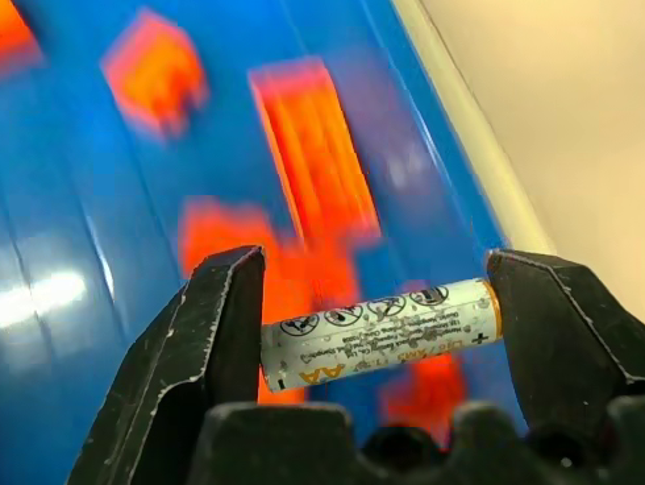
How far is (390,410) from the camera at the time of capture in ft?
0.563

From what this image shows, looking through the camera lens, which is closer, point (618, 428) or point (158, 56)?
point (618, 428)

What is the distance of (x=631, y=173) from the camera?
0.234 metres

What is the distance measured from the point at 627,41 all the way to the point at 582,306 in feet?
0.795

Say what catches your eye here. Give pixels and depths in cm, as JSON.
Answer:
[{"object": "battery", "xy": [379, 330], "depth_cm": 9.9}]

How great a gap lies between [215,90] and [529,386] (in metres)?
0.159

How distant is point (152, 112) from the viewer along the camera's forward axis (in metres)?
0.197

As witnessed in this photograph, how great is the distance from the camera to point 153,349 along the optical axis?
0.067 m

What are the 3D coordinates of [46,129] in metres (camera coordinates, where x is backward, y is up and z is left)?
(-0.193, 0.041, 0.100)

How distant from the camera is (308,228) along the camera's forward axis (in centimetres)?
18.7

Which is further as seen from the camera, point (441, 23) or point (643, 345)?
point (441, 23)

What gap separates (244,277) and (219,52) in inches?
5.62

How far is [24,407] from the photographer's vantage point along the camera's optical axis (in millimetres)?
168

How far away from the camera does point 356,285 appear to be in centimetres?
18.3

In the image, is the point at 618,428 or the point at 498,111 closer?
the point at 618,428

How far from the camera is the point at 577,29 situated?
0.825 feet

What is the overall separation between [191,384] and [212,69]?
166 millimetres

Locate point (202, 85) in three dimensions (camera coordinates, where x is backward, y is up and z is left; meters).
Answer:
(-0.201, 0.060, 0.046)
